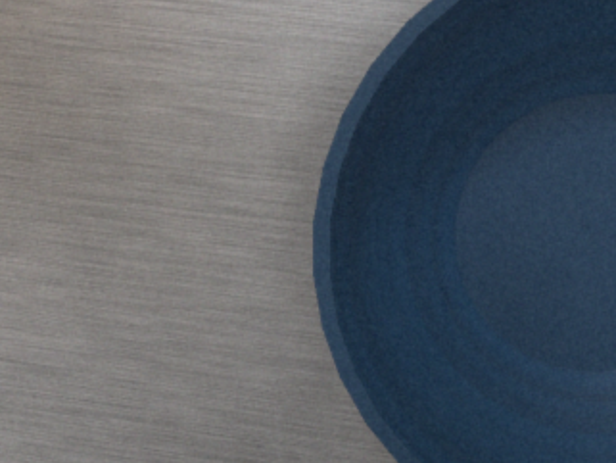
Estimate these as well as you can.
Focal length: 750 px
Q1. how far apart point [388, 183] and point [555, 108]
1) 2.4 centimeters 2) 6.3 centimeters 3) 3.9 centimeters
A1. 3

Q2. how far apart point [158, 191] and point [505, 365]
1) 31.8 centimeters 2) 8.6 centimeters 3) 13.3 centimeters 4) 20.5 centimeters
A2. 2

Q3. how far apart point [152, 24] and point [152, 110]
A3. 1.9 centimeters

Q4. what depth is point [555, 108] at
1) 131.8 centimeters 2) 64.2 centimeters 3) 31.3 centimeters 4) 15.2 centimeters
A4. 4

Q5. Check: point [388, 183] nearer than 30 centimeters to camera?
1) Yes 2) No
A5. 1

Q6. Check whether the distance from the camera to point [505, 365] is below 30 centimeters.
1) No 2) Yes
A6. 2

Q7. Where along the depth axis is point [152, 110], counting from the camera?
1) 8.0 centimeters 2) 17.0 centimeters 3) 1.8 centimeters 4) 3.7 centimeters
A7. 2

